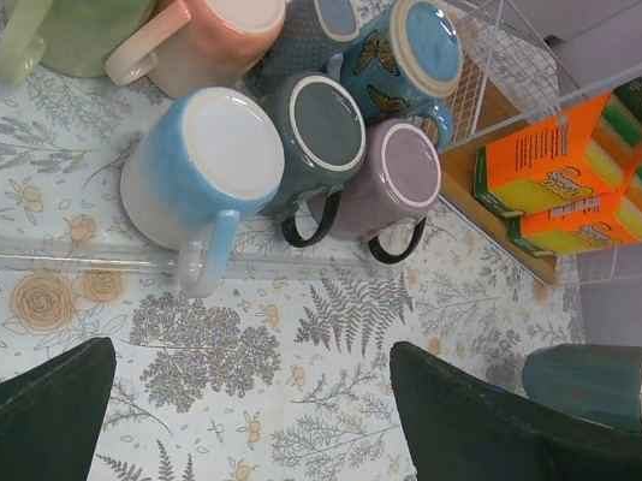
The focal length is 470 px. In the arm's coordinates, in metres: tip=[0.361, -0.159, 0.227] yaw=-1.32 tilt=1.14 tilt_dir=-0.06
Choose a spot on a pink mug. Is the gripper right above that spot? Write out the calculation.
Pink mug: pixel (196, 45)
Going straight down, the gripper lands at: (87, 361)
Offset right in the picture ≈ 0.038 m
Offset up in the picture ≈ 0.207 m
Picture right, in the arm's axes = (cos(yaw), sin(yaw)) = (cos(-1.32), sin(-1.32)) = (0.248, -0.969)
Picture up, in the arm's axes = (-sin(yaw), cos(yaw)) = (0.969, 0.248)
Move = offset right × picture right + offset up × picture up = 0.038 × (0.248, -0.969) + 0.207 × (0.969, 0.248) = (0.210, 0.015) m
Goal = tip + move = (0.361, -0.159) + (0.210, 0.015) = (0.571, -0.144) m
Length of the move = √(0.210² + 0.015²) = 0.211 m
Lined up (within 0.02 m)? 0.211 ≥ 0.02, so no
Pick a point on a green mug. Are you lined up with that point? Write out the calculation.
Green mug: pixel (73, 35)
Going straight down, the gripper lands at: (87, 361)
Offset right in the picture ≈ -0.035 m
Offset up in the picture ≈ 0.199 m
Picture right, in the arm's axes = (cos(yaw), sin(yaw)) = (cos(-1.32), sin(-1.32)) = (0.248, -0.969)
Picture up, in the arm's axes = (-sin(yaw), cos(yaw)) = (0.969, 0.248)
Move = offset right × picture right + offset up × picture up = -0.035 × (0.248, -0.969) + 0.199 × (0.969, 0.248) = (0.184, 0.083) m
Goal = tip + move = (0.361, -0.159) + (0.184, 0.083) = (0.545, -0.076) m
Length of the move = √(0.184² + 0.083²) = 0.202 m
Lined up (within 0.02 m)? 0.202 ≥ 0.02, so no
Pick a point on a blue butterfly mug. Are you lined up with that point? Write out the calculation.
Blue butterfly mug: pixel (402, 66)
Going straight down, the gripper lands at: (87, 361)
Offset right in the picture ≈ 0.184 m
Offset up in the picture ≈ 0.219 m
Picture right, in the arm's axes = (cos(yaw), sin(yaw)) = (cos(-1.32), sin(-1.32)) = (0.248, -0.969)
Picture up, in the arm's axes = (-sin(yaw), cos(yaw)) = (0.969, 0.248)
Move = offset right × picture right + offset up × picture up = 0.184 × (0.248, -0.969) + 0.219 × (0.969, 0.248) = (0.258, -0.124) m
Goal = tip + move = (0.361, -0.159) + (0.258, -0.124) = (0.619, -0.283) m
Length of the move = √(0.258² + (-0.124)²) = 0.286 m
Lined up (within 0.02 m)? 0.286 ≥ 0.02, so no
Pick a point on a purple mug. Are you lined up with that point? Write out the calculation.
Purple mug: pixel (393, 189)
Going straight down, the gripper lands at: (87, 361)
Offset right in the picture ≈ 0.200 m
Offset up in the picture ≈ 0.135 m
Picture right, in the arm's axes = (cos(yaw), sin(yaw)) = (cos(-1.32), sin(-1.32)) = (0.248, -0.969)
Picture up, in the arm's axes = (-sin(yaw), cos(yaw)) = (0.969, 0.248)
Move = offset right × picture right + offset up × picture up = 0.200 × (0.248, -0.969) + 0.135 × (0.969, 0.248) = (0.180, -0.160) m
Goal = tip + move = (0.361, -0.159) + (0.180, -0.160) = (0.541, -0.319) m
Length of the move = √(0.180² + (-0.160)²) = 0.241 m
Lined up (within 0.02 m)? 0.241 ≥ 0.02, so no
